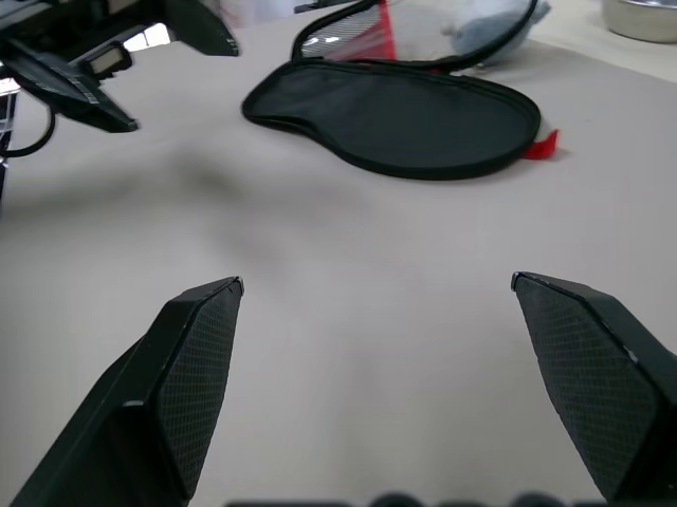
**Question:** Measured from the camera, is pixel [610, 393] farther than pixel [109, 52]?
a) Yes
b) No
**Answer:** b) No

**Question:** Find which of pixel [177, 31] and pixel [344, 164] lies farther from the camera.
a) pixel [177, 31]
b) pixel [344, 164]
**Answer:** b) pixel [344, 164]

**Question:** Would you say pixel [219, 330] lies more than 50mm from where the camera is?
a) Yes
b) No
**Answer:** a) Yes

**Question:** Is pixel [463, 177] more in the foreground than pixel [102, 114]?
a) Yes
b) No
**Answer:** b) No

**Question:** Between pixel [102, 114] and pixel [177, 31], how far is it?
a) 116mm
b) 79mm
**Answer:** b) 79mm

